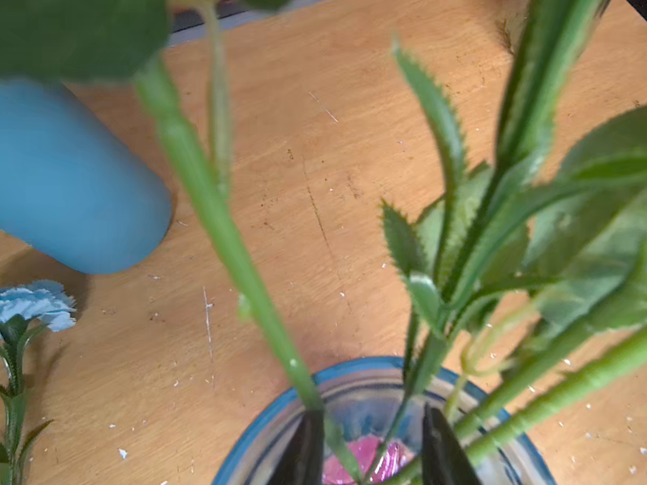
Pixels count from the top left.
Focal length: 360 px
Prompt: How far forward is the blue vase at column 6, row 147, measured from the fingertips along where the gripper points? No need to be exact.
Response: 12 cm

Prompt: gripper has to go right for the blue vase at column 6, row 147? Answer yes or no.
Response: no

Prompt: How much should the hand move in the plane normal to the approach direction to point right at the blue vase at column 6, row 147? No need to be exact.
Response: left: 19 cm, up: 4 cm

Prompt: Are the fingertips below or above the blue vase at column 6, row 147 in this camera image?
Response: below

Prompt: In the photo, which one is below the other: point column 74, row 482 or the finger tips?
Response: point column 74, row 482

